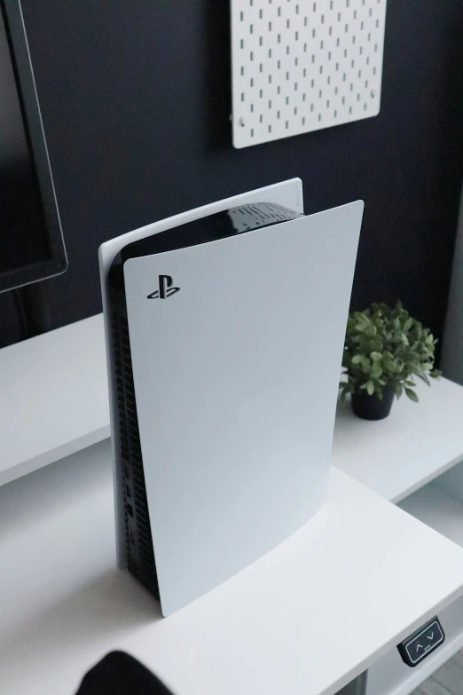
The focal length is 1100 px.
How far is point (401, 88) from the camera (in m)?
1.917
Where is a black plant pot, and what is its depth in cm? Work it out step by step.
Position in the image: (372, 404)
Endpoints: (352, 409), (393, 399)
Span in pixels = sqrt((393 - 352)**2 + (409 - 399)**2) = 42 px
Actual span ~ 6.2 cm
Depth = focal length * actual span / span in pixels = 1100 * 6.2 / 42 = 162.4 cm
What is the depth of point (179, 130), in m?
1.632
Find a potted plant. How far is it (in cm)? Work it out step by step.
Position in the image: (384, 359)
Endpoints: (364, 419), (401, 304)
Span in pixels = sqrt((401 - 364)**2 + (419 - 304)**2) = 121 px
Actual span ~ 17.8 cm
Depth = focal length * actual span / span in pixels = 1100 * 17.8 / 121 = 161.8 cm
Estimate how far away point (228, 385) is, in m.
1.086
